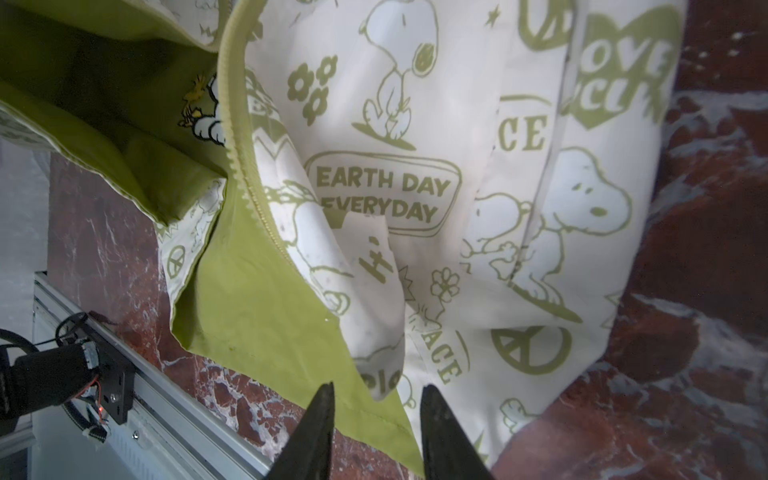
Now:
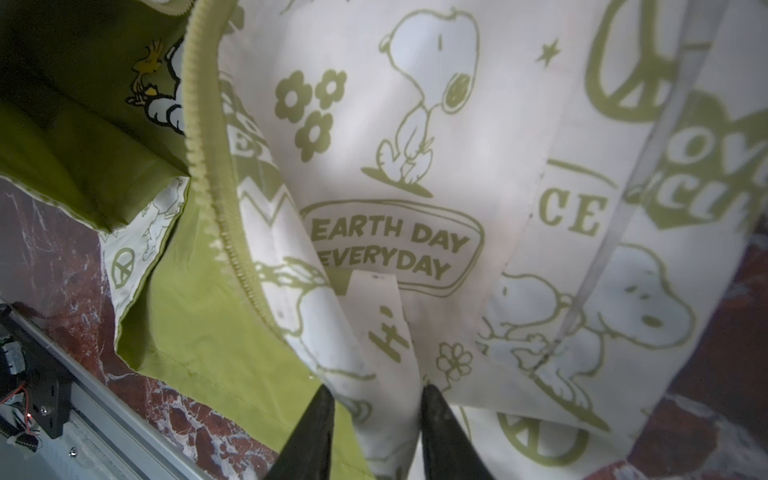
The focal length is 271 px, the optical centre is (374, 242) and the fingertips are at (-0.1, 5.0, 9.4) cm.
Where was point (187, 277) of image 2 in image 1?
[227, 260]
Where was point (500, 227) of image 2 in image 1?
[471, 164]
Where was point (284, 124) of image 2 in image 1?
[294, 103]
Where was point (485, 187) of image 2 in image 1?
[456, 131]
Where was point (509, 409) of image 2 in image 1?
[496, 323]
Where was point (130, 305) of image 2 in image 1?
[182, 290]
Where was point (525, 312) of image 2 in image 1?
[495, 225]
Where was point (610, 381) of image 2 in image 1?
[574, 273]
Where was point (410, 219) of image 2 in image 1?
[399, 170]
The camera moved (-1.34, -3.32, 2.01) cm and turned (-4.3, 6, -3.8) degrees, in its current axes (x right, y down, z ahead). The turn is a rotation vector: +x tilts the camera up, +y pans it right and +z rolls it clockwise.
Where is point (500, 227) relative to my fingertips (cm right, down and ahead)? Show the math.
In image 1: (471, 164)
Lens distortion: small
Without the rotation = (471, 164) rotated by (4.3, -6, 3.8) degrees = (447, 150)
Disparity in y = 150 - 227 = -77 px
Pixels from centre = 150 - 242 = -92 px
Depth = (focal length * move down - pixels from centre * move ahead) / disparity = (271 * (-3.32) - (-92) * 2.01) / (-77) = (-899.72 - (-184.92)) / (-77) = -714.8 / (-77) = 9.3 cm
Right of the camera = (x - centre x) * depth / focal length = (500 - 374) * 9.3 / 271 = 4.3 cm
Down from the camera = (y - centre y) * depth / focal length = (227 - 242) * 9.3 / 271 = -0.5 cm
Offset = (right, down, depth) - fingertips = (4.3, -0.5, 9.3) - (-0.1, 5.0, 9.4) = (4.4, -5.5, -0.1) cm
Between the fingers? no
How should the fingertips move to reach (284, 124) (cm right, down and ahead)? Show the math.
In image 1: (294, 103)
Lens distortion: small, but non-square pixels can throw off triangulation
Estimated depth ≈ 10.1 cm
Right of the camera ≈ -3.4 cm
Down from the camera ≈ -4.1 cm
Offset = (right, down, depth) - fingertips = (-3.4, -4.1, 10.1) - (-0.1, 5.0, 9.4) = (-3.3, -9.1, 0.7) cm
Between the fingers? no
